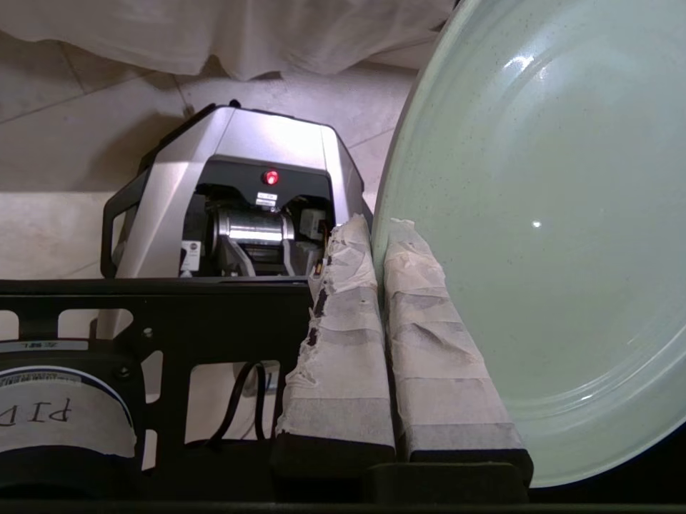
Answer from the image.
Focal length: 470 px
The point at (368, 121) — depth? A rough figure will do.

The depth is 49 inches.

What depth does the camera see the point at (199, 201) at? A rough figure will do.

35 inches or so.

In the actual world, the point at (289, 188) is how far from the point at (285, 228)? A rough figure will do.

Approximately 3 inches.

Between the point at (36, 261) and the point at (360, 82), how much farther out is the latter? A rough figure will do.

9 inches.

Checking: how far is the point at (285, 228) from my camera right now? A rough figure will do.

Around 38 inches.

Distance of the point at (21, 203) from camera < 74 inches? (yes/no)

yes

